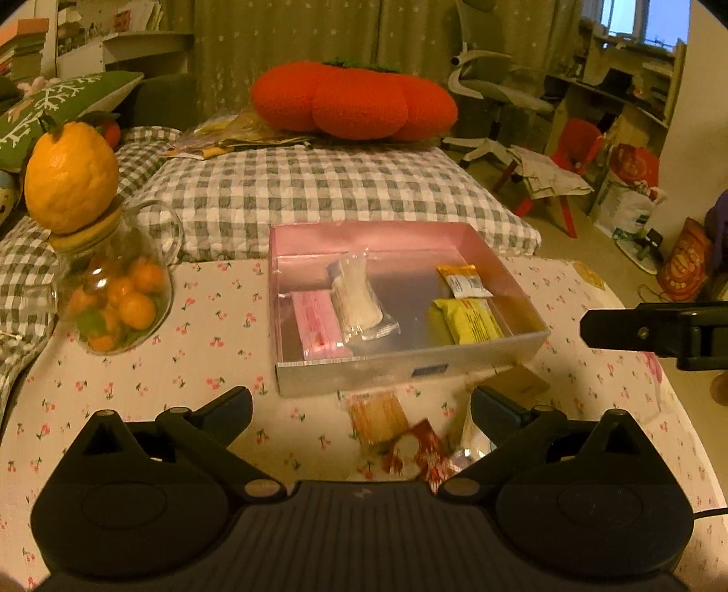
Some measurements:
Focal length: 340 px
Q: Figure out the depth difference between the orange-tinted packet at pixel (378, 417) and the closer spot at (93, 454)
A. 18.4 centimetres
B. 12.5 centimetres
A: A
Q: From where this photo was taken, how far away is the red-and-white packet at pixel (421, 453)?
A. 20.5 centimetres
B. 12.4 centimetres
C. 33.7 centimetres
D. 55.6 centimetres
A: A
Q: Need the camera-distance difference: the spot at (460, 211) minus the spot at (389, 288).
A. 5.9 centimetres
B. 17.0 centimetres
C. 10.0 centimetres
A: A
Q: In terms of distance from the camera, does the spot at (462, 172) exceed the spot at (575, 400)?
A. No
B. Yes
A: B
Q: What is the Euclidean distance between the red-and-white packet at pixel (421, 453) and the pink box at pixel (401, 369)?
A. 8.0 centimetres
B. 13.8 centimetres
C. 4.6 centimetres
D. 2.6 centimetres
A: A
